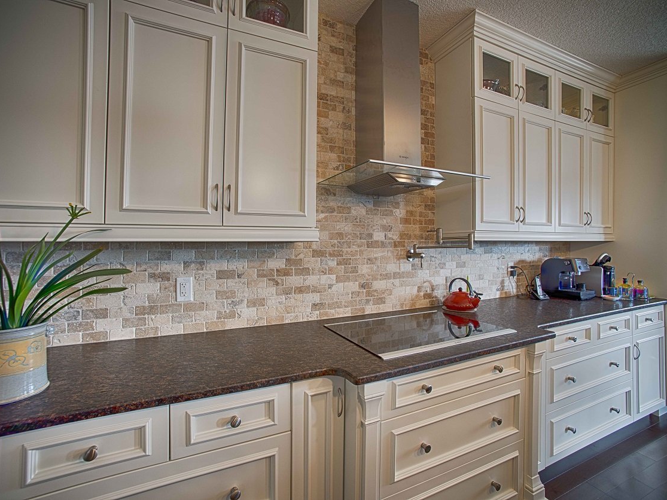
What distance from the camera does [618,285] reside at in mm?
2691

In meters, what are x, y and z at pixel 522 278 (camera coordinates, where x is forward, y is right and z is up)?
(2.76, 1.64, -0.25)

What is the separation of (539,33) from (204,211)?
2.51 meters

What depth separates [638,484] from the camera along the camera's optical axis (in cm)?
181

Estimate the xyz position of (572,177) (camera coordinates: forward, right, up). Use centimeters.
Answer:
(252, 188, 57)

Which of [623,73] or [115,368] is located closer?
[115,368]

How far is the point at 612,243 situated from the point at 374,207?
7.88 ft

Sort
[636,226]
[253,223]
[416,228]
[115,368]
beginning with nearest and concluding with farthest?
[115,368] < [253,223] < [416,228] < [636,226]

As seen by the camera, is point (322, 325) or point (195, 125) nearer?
point (195, 125)

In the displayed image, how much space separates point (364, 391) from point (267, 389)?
1.12 ft

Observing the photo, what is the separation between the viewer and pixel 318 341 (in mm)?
1438

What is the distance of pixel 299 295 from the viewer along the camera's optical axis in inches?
70.5

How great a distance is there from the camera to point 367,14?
183 centimetres

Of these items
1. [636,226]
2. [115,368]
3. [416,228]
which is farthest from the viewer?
[636,226]

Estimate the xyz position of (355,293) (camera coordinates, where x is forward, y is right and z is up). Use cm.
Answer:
(196, 13, -27)

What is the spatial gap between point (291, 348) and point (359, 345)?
30 cm

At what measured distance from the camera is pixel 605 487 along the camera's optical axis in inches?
70.3

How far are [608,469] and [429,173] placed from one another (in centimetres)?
210

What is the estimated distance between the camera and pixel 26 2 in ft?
3.37

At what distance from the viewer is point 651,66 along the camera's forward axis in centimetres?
258

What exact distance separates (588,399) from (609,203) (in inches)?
69.3

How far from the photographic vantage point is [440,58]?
2237mm

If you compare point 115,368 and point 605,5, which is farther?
point 605,5
